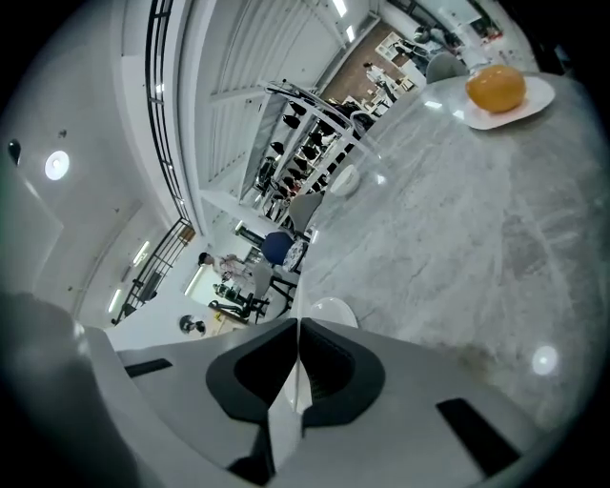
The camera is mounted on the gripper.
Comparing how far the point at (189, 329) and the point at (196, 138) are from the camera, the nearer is the point at (196, 138).
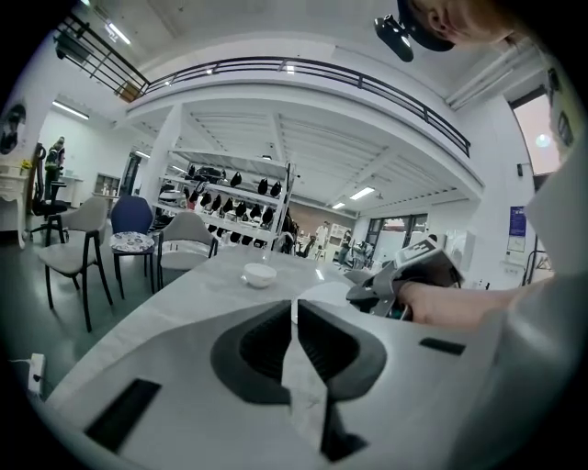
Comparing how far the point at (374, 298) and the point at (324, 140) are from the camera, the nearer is the point at (374, 298).
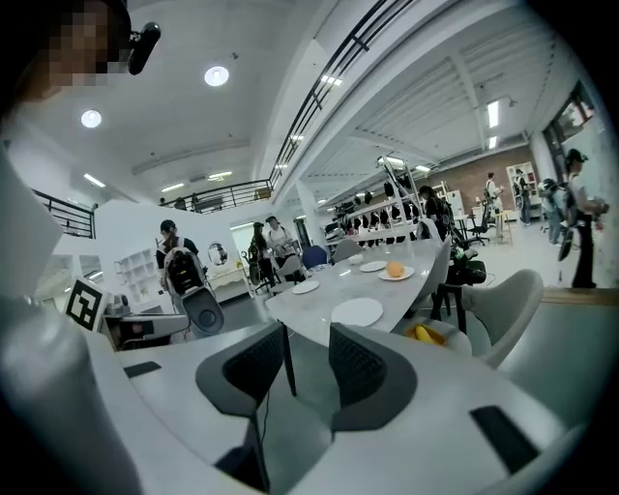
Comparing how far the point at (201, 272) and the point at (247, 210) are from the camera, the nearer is the point at (201, 272).
